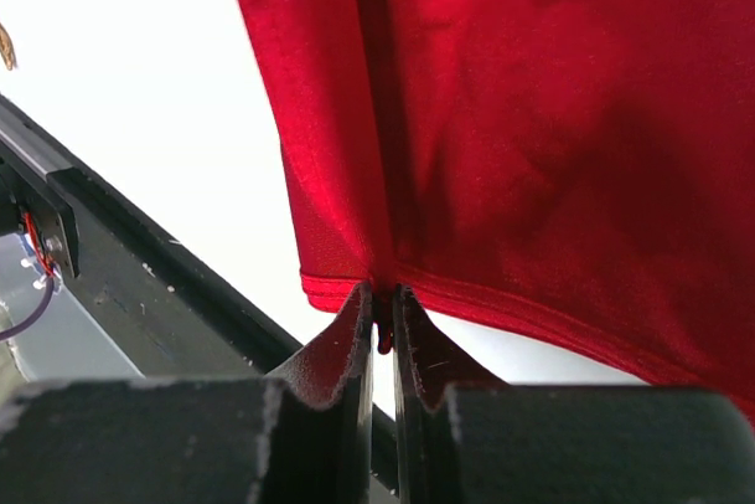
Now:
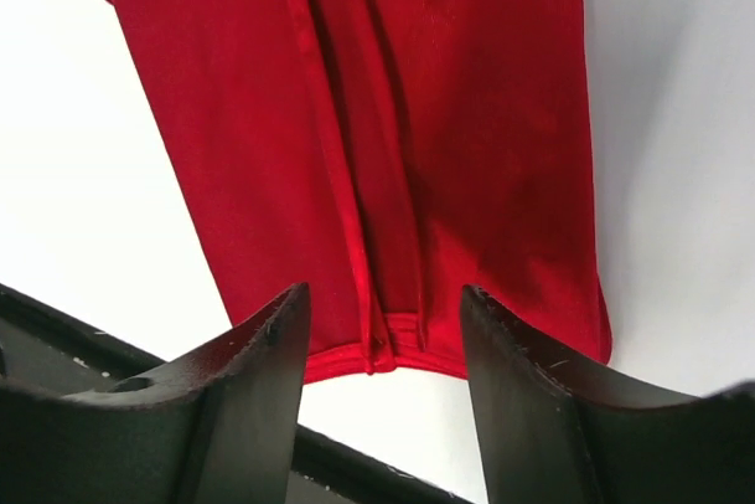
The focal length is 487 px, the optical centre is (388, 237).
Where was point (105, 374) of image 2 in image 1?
[171, 288]
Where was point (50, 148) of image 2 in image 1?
[164, 8]
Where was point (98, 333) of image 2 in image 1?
[173, 241]
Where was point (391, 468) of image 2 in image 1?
hidden
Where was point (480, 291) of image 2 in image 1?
on the gripper
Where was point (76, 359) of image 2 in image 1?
[144, 265]
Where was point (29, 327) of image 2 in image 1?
[106, 219]
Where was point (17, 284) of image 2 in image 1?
[104, 171]
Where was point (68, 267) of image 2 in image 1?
[156, 160]
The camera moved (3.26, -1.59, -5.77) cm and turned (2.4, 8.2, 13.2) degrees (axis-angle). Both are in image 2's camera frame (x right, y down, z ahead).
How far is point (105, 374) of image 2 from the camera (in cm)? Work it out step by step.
In image 1: (171, 288)
Lens distortion: small
Corrected for the turn = (171, 288) rotated by (-2.4, -8.2, -13.2) degrees = (102, 374)
Shift in x = 102 - 105 = -3 px, too small to triangulate
Estimated depth ≈ 33.8 cm
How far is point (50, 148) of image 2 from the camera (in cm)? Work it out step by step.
In image 1: (164, 8)
Lens distortion: small
Corrected for the turn = (164, 8) rotated by (-2.4, -8.2, -13.2) degrees = (29, 82)
Shift in y = 82 - 148 = -66 px
Pixels from centre = 82 - 237 = -155 px
Depth = (focal length · move down - pixels from centre · move ahead) / shift = (487 · (-1.59) - (-155) · (-5.77)) / (-66) = (-774.33 - 894.35) / (-66) = -1668.68 / (-66) = 25.3 cm
